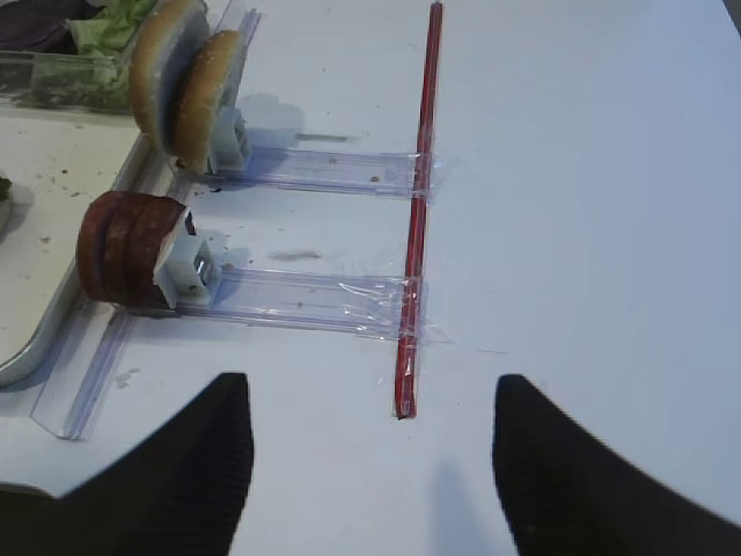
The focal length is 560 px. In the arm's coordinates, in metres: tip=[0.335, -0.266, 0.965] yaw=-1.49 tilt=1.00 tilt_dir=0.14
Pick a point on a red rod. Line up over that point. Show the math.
Red rod: at (405, 399)
Spot straight below the gripper: (405, 553)
Error right in the picture ≈ 0.003 m
Error up in the picture ≈ 0.073 m
Picture right, in the arm's axes = (cos(yaw), sin(yaw)) = (cos(-1.49), sin(-1.49)) = (0.081, -0.997)
Picture up, in the arm's axes = (-sin(yaw), cos(yaw)) = (0.997, 0.081)
Move = error right × picture right + error up × picture up = 0.003 × (0.081, -0.997) + 0.073 × (0.997, 0.081) = (0.073, 0.003) m
New position = tip + move = (0.335, -0.266) + (0.073, 0.003) = (0.408, -0.263) m
Length of the move = √(0.073² + 0.003²) = 0.073 m
Lined up before moving (within 0.02 m)? 0.073 ≥ 0.02, so no
